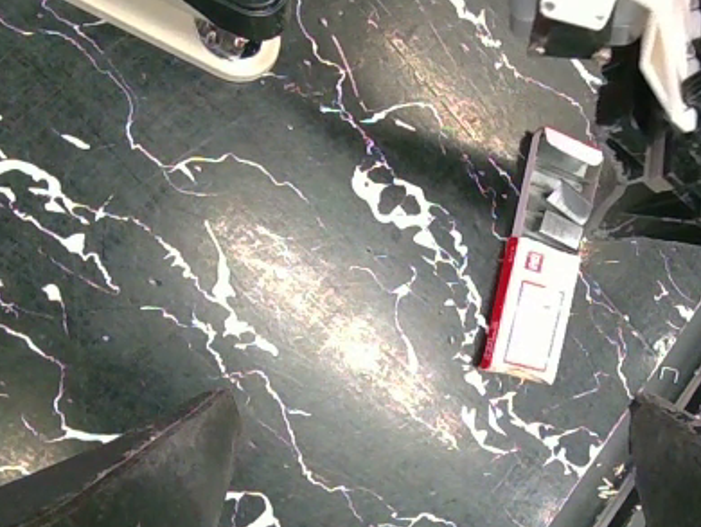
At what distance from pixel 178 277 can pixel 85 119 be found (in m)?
0.071

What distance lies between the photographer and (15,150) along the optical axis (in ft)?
0.937

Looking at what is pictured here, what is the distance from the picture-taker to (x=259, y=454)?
31.1cm

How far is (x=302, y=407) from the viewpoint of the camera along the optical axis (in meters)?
0.317

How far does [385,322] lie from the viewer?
1.086 ft

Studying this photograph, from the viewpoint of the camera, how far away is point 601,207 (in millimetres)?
311

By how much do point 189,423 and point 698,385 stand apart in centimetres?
36.9

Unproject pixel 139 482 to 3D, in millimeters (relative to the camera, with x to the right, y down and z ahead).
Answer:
(-31, 32, 105)

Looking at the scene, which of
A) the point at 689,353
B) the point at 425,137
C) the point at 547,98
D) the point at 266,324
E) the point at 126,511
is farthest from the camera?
the point at 689,353

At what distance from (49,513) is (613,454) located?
363 millimetres

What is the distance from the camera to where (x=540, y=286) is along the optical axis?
1.132 ft

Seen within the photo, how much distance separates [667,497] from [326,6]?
0.270m

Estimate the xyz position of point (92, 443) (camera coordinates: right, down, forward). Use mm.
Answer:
(-103, 73, 290)

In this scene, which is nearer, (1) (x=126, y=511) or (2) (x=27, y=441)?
(1) (x=126, y=511)

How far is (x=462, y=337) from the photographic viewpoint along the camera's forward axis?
34.4 cm

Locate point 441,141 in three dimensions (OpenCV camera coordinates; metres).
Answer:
(0.044, -0.059, 0.342)

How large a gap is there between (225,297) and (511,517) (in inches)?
7.27

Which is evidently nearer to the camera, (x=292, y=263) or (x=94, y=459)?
(x=94, y=459)

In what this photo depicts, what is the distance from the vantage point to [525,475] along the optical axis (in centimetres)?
35.4

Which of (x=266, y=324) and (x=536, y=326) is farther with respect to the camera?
(x=536, y=326)

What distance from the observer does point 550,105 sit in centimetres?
36.3

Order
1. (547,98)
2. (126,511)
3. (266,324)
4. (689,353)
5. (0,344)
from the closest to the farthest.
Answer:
(126,511) → (0,344) → (266,324) → (547,98) → (689,353)

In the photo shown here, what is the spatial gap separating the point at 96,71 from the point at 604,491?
0.338m
